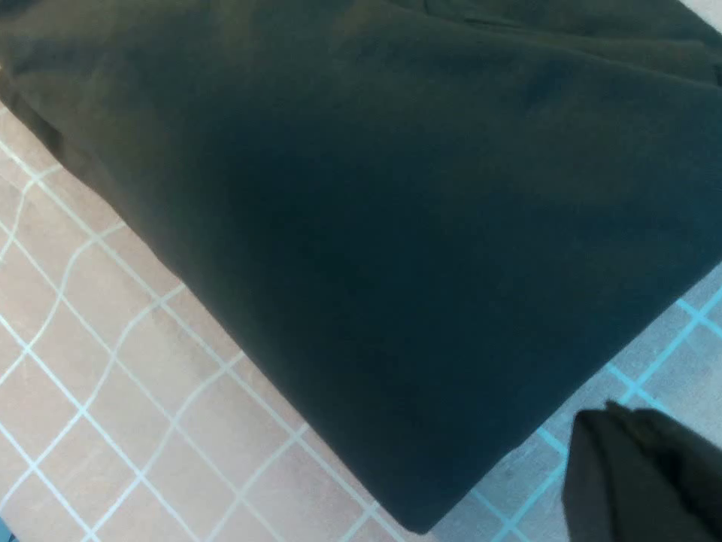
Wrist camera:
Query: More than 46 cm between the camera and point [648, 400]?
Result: No.
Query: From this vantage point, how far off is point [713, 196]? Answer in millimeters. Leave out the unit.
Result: 262
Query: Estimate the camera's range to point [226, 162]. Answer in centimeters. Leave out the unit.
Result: 31.1
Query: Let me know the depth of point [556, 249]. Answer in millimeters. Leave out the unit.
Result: 273
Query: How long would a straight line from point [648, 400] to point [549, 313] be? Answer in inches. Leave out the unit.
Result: 2.2
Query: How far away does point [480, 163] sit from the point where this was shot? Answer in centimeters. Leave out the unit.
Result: 28.5
